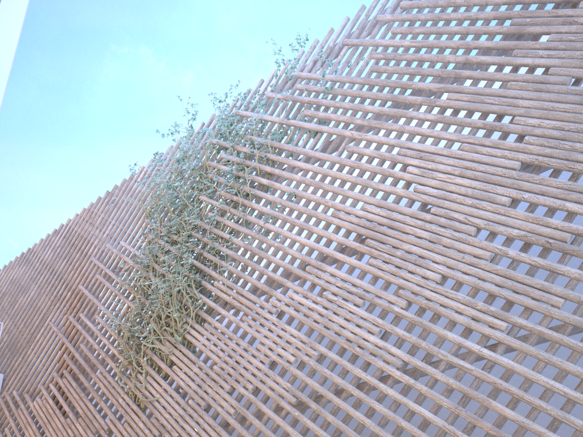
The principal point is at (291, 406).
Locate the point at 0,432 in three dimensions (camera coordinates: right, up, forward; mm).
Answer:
(-2341, -204, 3765)

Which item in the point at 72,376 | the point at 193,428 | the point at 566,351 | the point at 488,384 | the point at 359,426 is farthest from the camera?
the point at 72,376

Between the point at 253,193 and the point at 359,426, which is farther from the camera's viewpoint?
the point at 253,193

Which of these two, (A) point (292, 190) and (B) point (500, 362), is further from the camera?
(A) point (292, 190)

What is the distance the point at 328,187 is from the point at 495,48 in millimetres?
954

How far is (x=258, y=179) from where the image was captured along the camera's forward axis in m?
2.85

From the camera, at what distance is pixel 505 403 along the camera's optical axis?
286 centimetres

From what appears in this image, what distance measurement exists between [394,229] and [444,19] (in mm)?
1215

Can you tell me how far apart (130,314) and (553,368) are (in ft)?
8.63

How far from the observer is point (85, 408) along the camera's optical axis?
3173 mm

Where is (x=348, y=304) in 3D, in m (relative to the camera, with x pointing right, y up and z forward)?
(0.27, 0.48, 2.20)

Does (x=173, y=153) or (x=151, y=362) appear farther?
(x=173, y=153)

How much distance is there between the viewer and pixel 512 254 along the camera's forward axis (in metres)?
1.83

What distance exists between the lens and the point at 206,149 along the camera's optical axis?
10.4 feet

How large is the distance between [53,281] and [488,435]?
3932 millimetres

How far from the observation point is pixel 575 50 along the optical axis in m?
1.95

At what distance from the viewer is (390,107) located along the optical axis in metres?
2.50

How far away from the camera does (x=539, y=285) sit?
1.74m

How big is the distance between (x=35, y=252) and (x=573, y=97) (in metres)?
4.55

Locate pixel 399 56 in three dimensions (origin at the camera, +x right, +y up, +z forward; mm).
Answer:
(578, 1866, 2494)

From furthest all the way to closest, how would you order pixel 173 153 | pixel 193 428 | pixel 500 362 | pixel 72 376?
pixel 173 153, pixel 72 376, pixel 193 428, pixel 500 362

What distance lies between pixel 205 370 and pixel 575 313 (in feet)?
5.82

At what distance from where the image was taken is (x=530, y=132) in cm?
194
